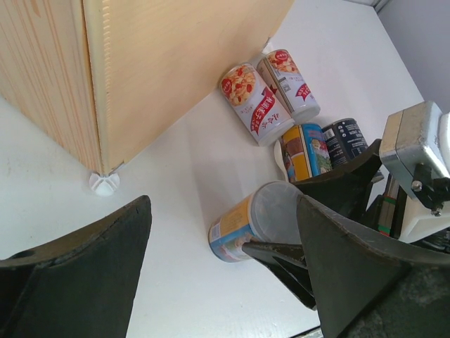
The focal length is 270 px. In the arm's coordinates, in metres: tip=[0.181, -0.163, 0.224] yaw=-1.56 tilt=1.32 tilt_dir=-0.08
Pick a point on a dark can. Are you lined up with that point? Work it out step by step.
Dark can: at (344, 139)
Spot straight below the gripper: (164, 254)
Gap right in the image ≈ 0.257 m
Gap up in the image ≈ 0.177 m
Image right, in the arm's axes = (cos(yaw), sin(yaw)) = (cos(-1.56), sin(-1.56)) = (0.011, -1.000)
Image up, in the arm's axes = (-sin(yaw), cos(yaw)) = (1.000, 0.011)
Move = gap right × image right + gap up × image up = 0.257 × (0.011, -1.000) + 0.177 × (1.000, 0.011) = (0.180, -0.255) m
Target = tip + move = (0.181, -0.163) + (0.180, -0.255) = (0.361, -0.418) m
Length of the move = √(0.180² + (-0.255)²) = 0.312 m
Lined up (within 0.02 m)? 0.312 ≥ 0.02, so no
